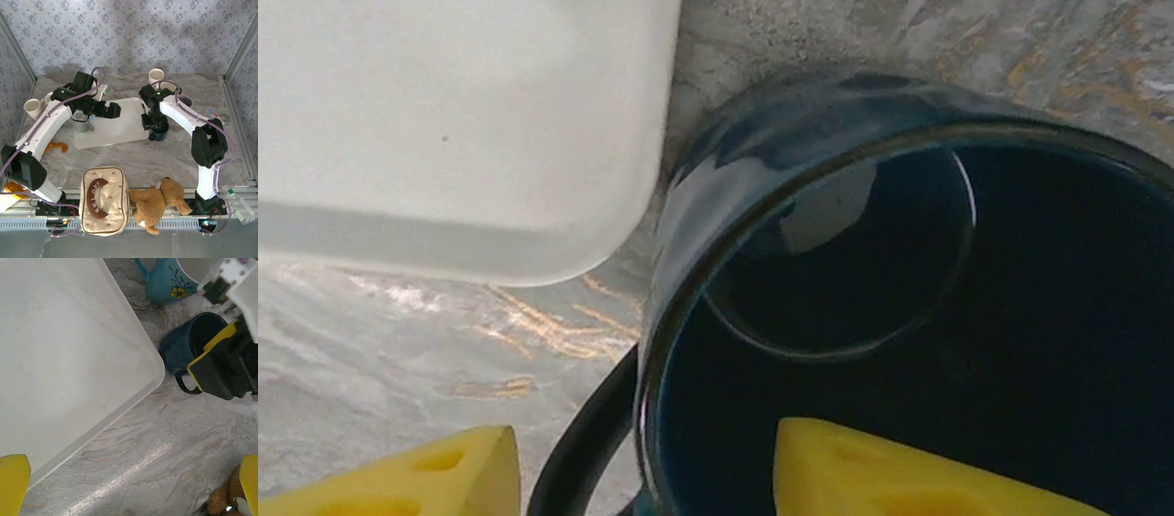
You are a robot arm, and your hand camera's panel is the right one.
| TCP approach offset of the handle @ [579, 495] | 0.9 inches |
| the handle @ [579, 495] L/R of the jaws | Left |
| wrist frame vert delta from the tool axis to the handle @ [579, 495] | Down by 1.4 inches |
